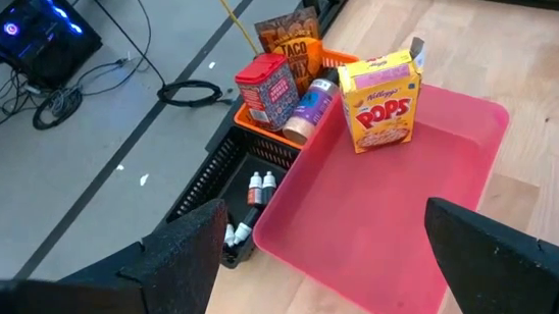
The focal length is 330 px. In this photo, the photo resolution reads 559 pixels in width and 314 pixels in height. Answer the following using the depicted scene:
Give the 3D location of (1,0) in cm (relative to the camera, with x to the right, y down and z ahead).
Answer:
(-146.5, -82.7, 177.5)

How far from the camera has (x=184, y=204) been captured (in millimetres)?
409

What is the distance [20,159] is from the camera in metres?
1.860

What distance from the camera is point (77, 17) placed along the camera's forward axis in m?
2.019

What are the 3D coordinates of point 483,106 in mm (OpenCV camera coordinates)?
(228, -57, 358)

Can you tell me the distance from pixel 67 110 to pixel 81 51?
0.441m

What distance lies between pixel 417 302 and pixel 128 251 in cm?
34.0

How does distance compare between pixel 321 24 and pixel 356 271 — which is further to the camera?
pixel 321 24

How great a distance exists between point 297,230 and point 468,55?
0.346m

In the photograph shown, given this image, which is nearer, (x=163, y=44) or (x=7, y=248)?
(x=7, y=248)

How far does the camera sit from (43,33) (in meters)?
1.918

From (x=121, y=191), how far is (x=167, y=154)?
268 mm

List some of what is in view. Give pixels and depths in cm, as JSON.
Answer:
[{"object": "taco packet", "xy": [290, 37], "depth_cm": 42.0}, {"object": "small red container", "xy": [267, 87], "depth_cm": 40.7}, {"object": "purple jar", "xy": [310, 113], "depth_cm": 41.7}, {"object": "square red tray", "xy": [402, 231], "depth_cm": 36.9}, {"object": "orange basket", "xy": [284, 140], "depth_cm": 40.1}]

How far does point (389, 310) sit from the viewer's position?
33.6cm

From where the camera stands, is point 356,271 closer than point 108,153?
Yes

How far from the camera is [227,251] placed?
40.7 centimetres

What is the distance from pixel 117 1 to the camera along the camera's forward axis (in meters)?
2.400

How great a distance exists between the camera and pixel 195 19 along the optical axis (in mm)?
2059
